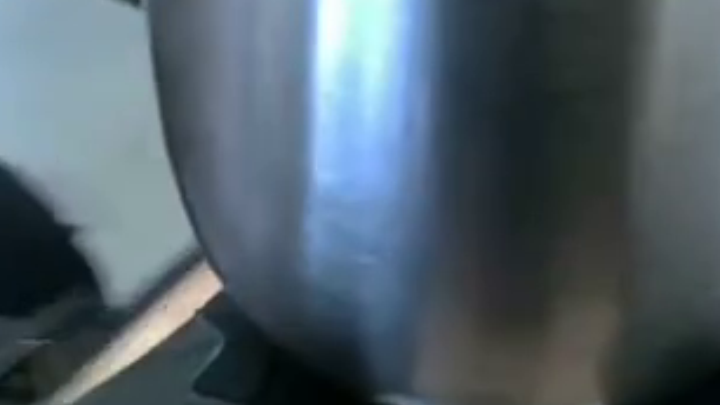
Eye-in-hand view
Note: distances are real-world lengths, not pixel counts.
Let me check the distance from the spot at pixel <377, 307> to the spot at pixel <467, 217>.
Answer:
1.1 centimetres.
What is the true 3D distance from the spot at pixel <276, 319> to the spot at pixel <528, 168>?
Answer:
2.7 centimetres.
what is distance of the spot at pixel <276, 319> to the camera
Answer:
6.8 centimetres.
Between the spot at pixel <587, 382> and the spot at pixel <10, 352>, what's the distance?
Answer:
35.2 centimetres.
Give the depth of the spot at pixel <528, 168> relative to the camera.
Answer:
5.4 centimetres.
Between the spot at pixel <467, 217> and the spot at pixel <10, 352>, what's closest to the camera?
Answer:
The spot at pixel <467, 217>.
Need depth of the spot at pixel <377, 307> from the camera.
Answer:
6.2 centimetres.
